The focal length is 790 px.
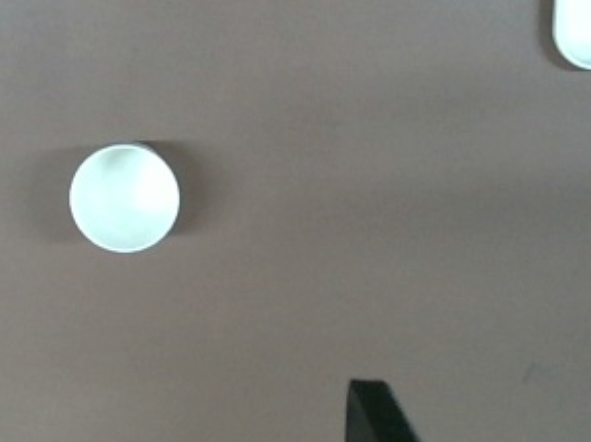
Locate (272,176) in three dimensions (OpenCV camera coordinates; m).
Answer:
(-0.020, -0.037, 0.642)

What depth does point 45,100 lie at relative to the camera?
0.600 metres

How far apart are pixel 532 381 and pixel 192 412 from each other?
285mm

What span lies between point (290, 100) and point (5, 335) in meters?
0.304

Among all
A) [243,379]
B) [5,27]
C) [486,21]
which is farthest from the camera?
[243,379]

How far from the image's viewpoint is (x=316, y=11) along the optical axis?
61.6 centimetres

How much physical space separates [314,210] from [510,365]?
0.695 ft

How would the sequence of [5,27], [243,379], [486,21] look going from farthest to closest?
[243,379], [486,21], [5,27]

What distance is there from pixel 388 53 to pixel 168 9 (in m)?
0.177

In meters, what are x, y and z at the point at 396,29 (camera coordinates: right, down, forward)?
(0.078, -0.151, 0.629)

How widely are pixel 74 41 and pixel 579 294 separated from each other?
0.461 m

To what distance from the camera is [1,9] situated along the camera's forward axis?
0.578m

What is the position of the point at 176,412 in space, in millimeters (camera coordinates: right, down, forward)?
(-102, 160, 679)

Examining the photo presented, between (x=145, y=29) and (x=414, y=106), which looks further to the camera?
(x=414, y=106)

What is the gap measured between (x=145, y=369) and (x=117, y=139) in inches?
7.68

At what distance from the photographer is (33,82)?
0.595 metres

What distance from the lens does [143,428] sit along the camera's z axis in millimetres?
678

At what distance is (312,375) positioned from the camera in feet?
2.258

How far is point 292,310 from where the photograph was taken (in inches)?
26.45

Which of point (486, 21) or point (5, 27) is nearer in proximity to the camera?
point (5, 27)

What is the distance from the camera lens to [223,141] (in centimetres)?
62.9

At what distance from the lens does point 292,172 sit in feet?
2.112

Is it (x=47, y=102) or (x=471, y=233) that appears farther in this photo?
(x=471, y=233)
